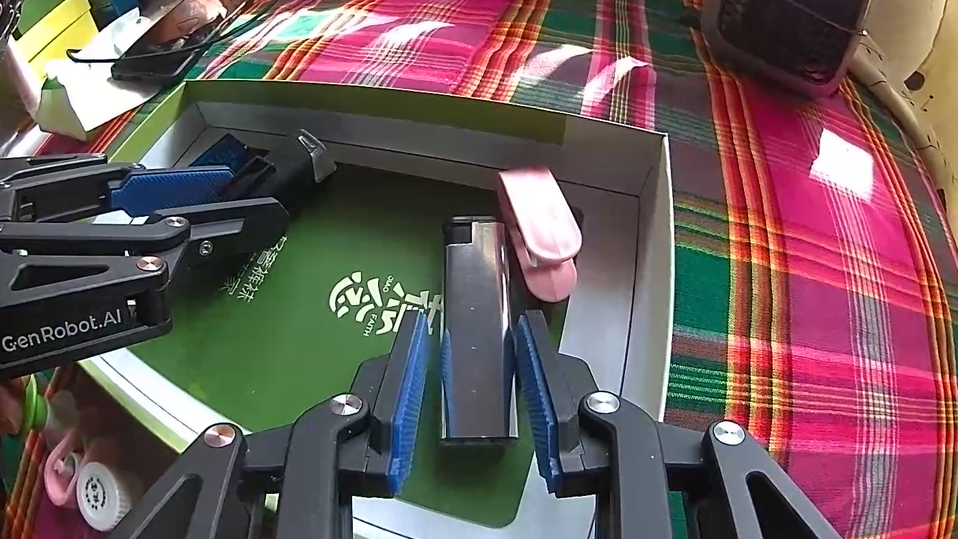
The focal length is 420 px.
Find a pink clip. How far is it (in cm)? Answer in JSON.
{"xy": [545, 232], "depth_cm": 12.8}
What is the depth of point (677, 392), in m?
0.119
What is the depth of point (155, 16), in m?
0.400
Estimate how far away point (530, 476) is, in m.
0.106
